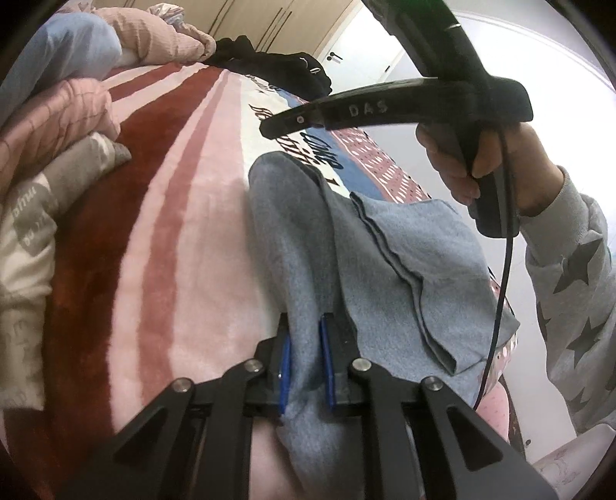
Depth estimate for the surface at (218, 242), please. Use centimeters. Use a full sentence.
The distance between the lens and the surface at (218, 242) is 13.4cm.
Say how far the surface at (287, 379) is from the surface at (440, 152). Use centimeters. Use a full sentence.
The estimated distance from the surface at (440, 152) to the surface at (287, 379) is 15.5cm.
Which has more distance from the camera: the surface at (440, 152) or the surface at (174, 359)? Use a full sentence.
Of the pair the surface at (174, 359) and the surface at (440, 152), the one farther out is the surface at (440, 152).
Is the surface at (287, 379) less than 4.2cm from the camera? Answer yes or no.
no
